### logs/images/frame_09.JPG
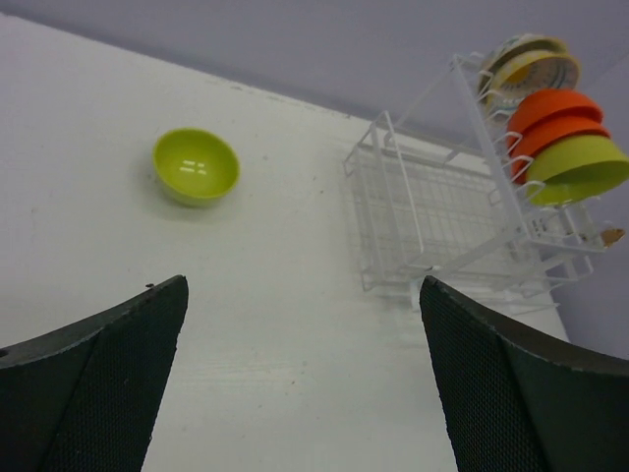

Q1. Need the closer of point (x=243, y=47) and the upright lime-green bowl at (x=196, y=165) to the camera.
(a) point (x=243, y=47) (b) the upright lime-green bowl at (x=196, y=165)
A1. (b) the upright lime-green bowl at (x=196, y=165)

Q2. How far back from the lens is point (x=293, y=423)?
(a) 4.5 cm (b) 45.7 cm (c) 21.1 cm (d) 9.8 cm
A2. (b) 45.7 cm

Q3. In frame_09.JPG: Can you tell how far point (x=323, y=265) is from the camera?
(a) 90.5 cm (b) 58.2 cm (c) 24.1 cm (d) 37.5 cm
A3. (b) 58.2 cm

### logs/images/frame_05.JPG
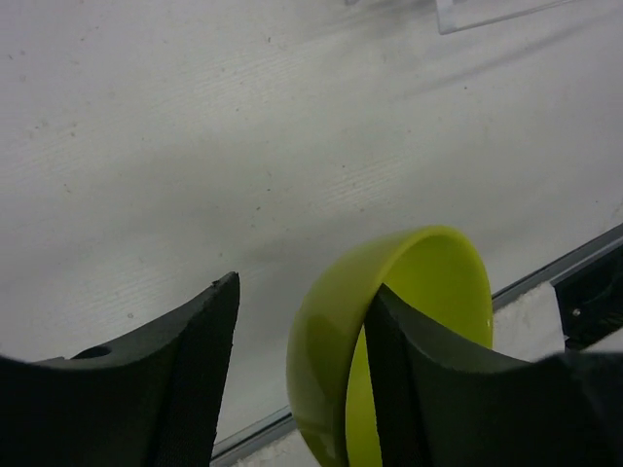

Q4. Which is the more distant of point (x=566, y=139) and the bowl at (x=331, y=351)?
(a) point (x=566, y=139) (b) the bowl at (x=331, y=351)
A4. (a) point (x=566, y=139)

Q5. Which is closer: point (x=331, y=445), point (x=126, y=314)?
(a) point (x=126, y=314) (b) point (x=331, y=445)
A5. (b) point (x=331, y=445)

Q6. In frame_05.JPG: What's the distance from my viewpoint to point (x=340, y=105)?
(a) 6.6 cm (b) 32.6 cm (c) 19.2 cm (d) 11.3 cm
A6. (b) 32.6 cm

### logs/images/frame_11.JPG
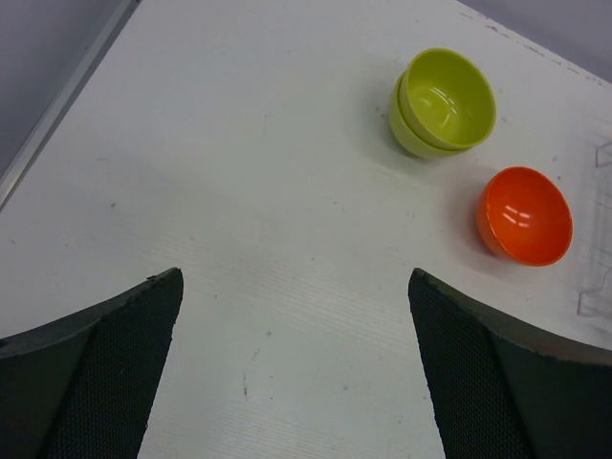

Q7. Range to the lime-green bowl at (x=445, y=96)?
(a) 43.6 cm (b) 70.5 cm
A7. (a) 43.6 cm

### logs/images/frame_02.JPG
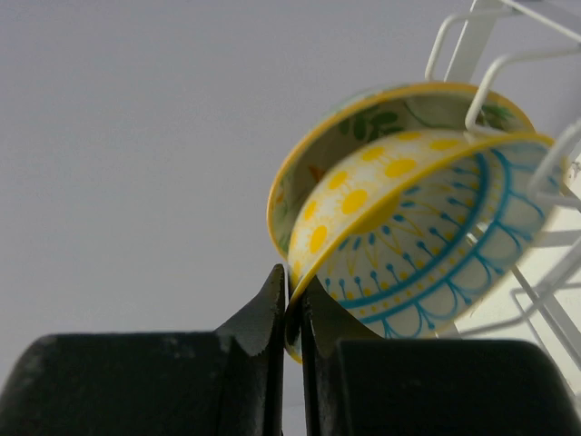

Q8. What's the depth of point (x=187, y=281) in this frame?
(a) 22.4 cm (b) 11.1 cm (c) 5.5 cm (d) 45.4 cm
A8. (d) 45.4 cm

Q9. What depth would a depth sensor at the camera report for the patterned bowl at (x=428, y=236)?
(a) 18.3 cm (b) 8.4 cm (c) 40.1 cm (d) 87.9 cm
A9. (a) 18.3 cm

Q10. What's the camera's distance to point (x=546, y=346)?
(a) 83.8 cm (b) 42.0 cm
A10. (b) 42.0 cm

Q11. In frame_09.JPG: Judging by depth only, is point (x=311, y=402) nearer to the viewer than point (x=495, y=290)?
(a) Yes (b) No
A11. (a) Yes

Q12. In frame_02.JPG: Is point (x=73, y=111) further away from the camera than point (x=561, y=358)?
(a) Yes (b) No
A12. (b) No

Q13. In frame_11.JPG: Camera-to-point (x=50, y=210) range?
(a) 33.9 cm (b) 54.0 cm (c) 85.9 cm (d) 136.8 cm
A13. (a) 33.9 cm

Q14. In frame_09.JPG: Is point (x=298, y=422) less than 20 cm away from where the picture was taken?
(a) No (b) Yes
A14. (a) No

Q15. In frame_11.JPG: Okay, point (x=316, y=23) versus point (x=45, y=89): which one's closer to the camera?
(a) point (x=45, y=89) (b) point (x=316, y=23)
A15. (a) point (x=45, y=89)

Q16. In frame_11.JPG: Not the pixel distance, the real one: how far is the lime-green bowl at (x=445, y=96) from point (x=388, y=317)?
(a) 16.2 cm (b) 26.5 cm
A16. (b) 26.5 cm

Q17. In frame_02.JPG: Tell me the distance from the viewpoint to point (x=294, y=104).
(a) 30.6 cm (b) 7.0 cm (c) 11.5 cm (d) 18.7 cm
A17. (a) 30.6 cm

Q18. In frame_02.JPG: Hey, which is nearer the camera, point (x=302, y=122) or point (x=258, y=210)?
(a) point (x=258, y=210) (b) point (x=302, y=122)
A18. (b) point (x=302, y=122)

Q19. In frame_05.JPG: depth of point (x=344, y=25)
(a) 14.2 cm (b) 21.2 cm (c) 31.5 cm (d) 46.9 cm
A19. (c) 31.5 cm

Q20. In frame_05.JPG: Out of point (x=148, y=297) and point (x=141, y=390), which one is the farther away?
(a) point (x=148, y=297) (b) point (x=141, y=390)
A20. (a) point (x=148, y=297)

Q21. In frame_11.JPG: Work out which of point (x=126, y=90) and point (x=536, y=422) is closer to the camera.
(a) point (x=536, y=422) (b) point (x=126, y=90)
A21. (a) point (x=536, y=422)

